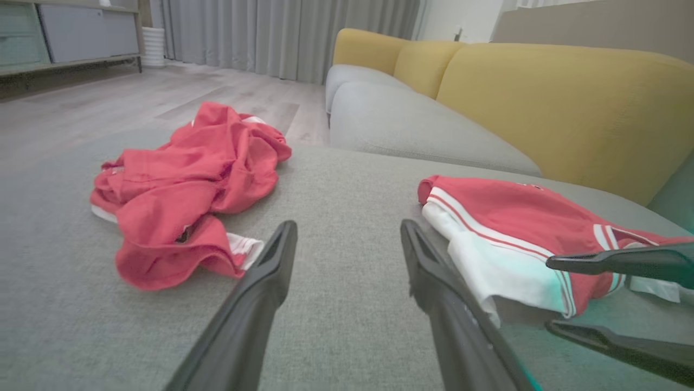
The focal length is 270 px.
**Question:** camera to the surface at (584, 229) distance pls
A rough figure will do.
**Answer:** 25 cm or so.

**Question:** Is the surface at (376, 350) nearer to the camera than the surface at (436, 86), or the other way round?
**Answer:** The surface at (376, 350), by the look of it.

**Question:** So how far away from us is the surface at (444, 90) in this picture? A rough figure will do.
**Answer:** The camera is 153 cm from the surface at (444, 90).

**Question:** how far away is the surface at (131, 215) from the camera in this shot
A rough figure will do.
**Answer:** Maybe 17 cm.

**Question:** Camera-to-surface at (333, 27) range? A rough figure will do.
**Answer:** Somewhere near 318 cm.

